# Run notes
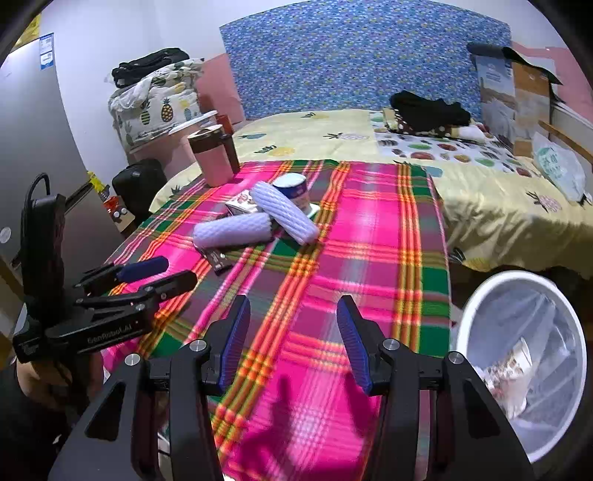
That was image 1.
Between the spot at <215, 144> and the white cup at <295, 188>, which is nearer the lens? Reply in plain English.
Of the white cup at <295, 188> and the spot at <215, 144>, the shallower in depth is the white cup at <295, 188>.
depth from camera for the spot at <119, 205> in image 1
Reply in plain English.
Along the camera's viewing axis, the spot at <119, 205> in image 1 is 98.6 cm out.
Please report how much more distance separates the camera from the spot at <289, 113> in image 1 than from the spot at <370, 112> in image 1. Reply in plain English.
Compared with the spot at <370, 112> in image 1, the spot at <289, 113> in image 1 is farther from the lens by 20.5 cm.
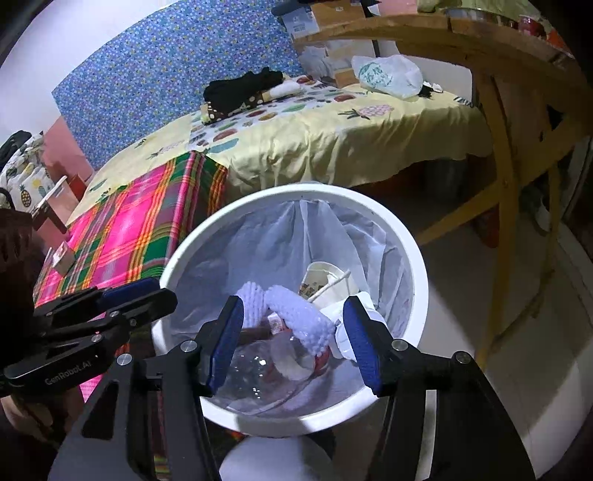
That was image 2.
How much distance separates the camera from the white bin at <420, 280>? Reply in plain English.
The white bin at <420, 280> sits 14.2 cm from the camera.
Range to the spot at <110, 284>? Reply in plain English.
The spot at <110, 284> is at a depth of 23.0 cm.
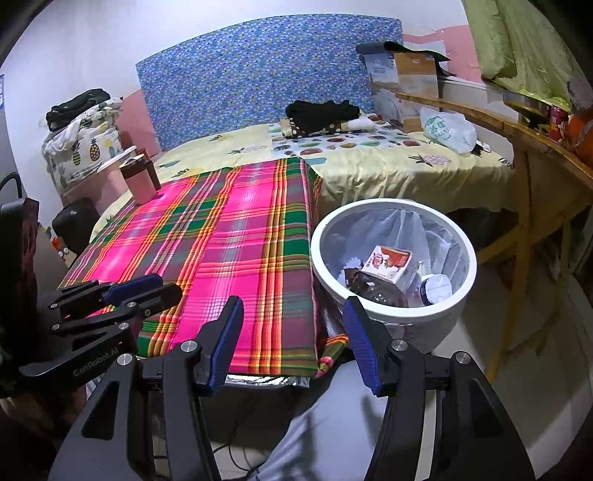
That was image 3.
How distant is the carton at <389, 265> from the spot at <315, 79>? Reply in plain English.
The real-world distance between the spot at <315, 79> and the carton at <389, 265> is approximately 145.9 cm.
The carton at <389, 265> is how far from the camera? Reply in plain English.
The carton at <389, 265> lies at roughly 29.0 cm from the camera.
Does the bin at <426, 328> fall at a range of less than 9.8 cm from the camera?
Nope.
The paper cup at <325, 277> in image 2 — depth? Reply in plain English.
The paper cup at <325, 277> in image 2 is at a depth of 27.8 cm.
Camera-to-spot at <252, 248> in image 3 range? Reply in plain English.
The spot at <252, 248> in image 3 is at a depth of 33.0 cm.
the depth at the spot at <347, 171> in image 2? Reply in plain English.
The camera is separated from the spot at <347, 171> in image 2 by 59.9 cm.
